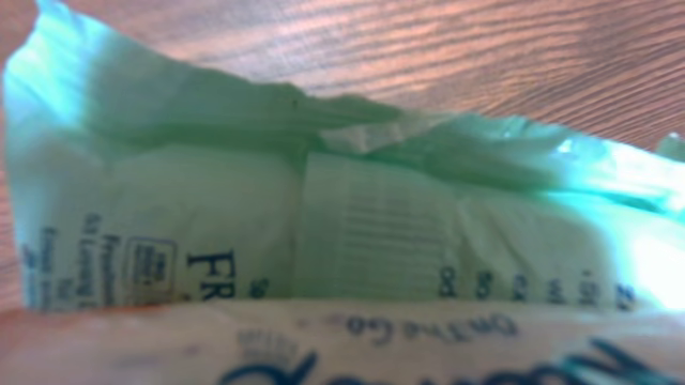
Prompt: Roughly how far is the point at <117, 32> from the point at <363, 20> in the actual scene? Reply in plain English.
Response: In the real scene, the point at <117, 32> and the point at <363, 20> are separated by 11.3 cm, point to point.

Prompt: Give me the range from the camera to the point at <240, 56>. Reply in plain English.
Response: Measured from the camera, the point at <240, 56> is 16.3 cm away.

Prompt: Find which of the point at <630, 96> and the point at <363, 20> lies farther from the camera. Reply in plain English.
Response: Between the point at <630, 96> and the point at <363, 20>, the object deeper in the scene is the point at <630, 96>.

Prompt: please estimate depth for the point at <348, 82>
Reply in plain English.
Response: Relative to the camera, the point at <348, 82> sits at a depth of 17.4 cm.

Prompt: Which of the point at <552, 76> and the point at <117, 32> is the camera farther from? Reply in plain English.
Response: From the camera's viewpoint, the farther of the point at <552, 76> and the point at <117, 32> is the point at <552, 76>.

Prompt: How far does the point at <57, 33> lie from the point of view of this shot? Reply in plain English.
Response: The image puts the point at <57, 33> at a depth of 14.7 cm.

